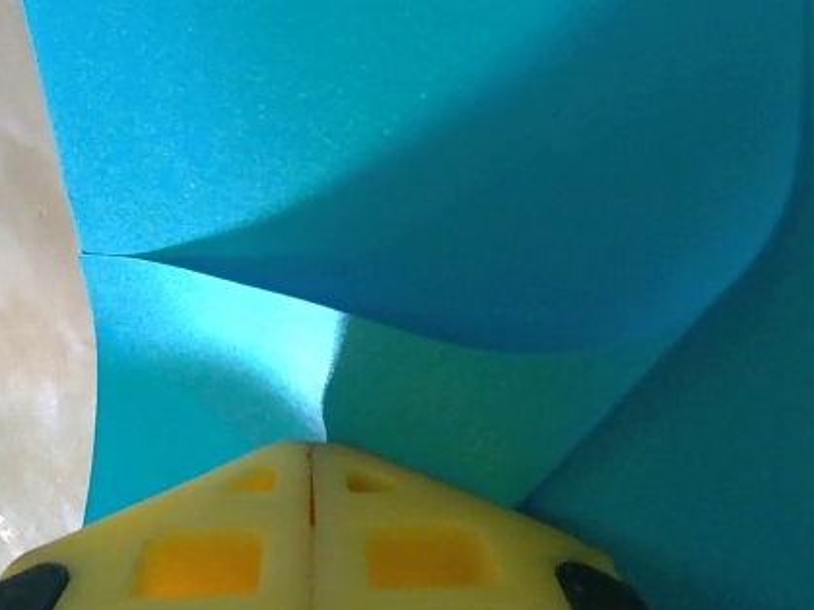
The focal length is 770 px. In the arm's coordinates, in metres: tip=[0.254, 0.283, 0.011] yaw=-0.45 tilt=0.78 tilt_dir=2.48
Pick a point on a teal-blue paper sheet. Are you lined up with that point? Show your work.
Teal-blue paper sheet: at (422, 16)
Where the gripper would land if it went straight down: (320, 475)
Error right in the image ≈ 0.013 m
Error up in the image ≈ 0.056 m
Image right, in the arm's axes = (cos(yaw), sin(yaw)) = (cos(-0.45), sin(-0.45)) = (0.900, -0.435)
Image up, in the arm's axes = (-sin(yaw), cos(yaw)) = (0.435, 0.900)
Move = error right × image right + error up × image up = 0.013 × (0.900, -0.435) + 0.056 × (0.435, 0.900) = (0.036, 0.045) m
Target = tip + move = (0.254, 0.283) + (0.036, 0.045) = (0.290, 0.328) m
Length of the move = √(0.036² + 0.045²) = 0.058 m
Lined up (within 0.02 m)? 0.058 ≥ 0.02, so no
